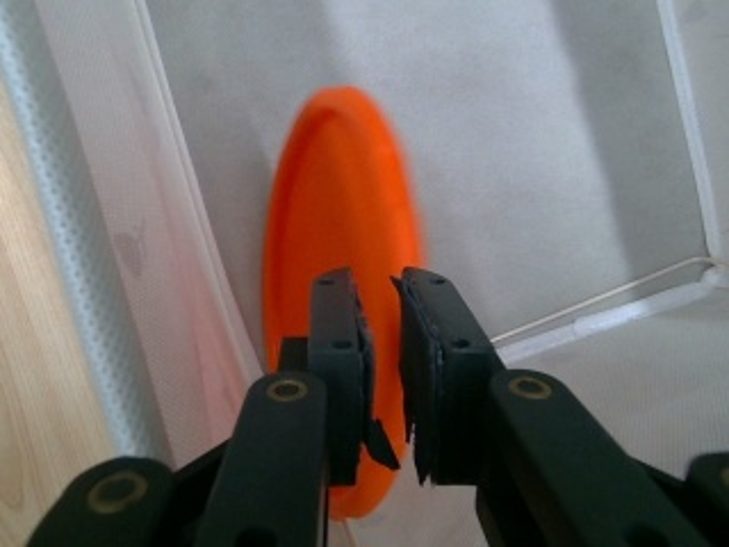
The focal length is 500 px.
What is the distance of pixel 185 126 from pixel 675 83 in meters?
0.265

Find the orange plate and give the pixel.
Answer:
(345, 229)

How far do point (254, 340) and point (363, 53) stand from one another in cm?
15.8

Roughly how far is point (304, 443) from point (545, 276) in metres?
0.245

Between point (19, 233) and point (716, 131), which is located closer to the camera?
point (19, 233)

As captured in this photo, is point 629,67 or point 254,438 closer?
point 254,438

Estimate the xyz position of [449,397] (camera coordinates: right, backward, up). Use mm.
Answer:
(13, -78, -20)

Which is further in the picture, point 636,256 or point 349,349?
point 636,256

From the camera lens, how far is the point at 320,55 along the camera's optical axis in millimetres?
251

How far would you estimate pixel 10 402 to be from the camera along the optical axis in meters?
0.236

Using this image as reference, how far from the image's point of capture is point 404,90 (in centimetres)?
25.9

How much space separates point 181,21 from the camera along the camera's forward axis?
9.38 inches

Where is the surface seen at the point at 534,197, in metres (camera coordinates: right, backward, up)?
(0.092, -0.275, 0.042)

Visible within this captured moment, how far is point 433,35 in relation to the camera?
0.260 meters

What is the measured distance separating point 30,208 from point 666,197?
337 mm

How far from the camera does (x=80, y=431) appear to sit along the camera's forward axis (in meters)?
0.243

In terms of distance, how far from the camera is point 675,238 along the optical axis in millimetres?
290

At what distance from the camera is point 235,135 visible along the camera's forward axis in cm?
24.6
